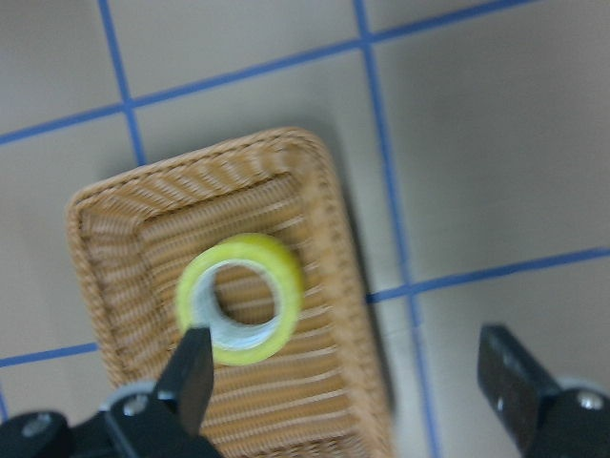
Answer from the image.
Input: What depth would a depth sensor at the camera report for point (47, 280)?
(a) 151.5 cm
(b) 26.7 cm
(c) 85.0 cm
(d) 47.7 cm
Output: d
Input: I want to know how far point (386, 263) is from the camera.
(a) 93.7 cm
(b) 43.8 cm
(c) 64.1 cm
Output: b
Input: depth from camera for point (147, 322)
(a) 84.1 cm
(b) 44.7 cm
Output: b
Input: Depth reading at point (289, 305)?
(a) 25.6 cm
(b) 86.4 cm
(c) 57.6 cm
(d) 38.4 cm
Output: d
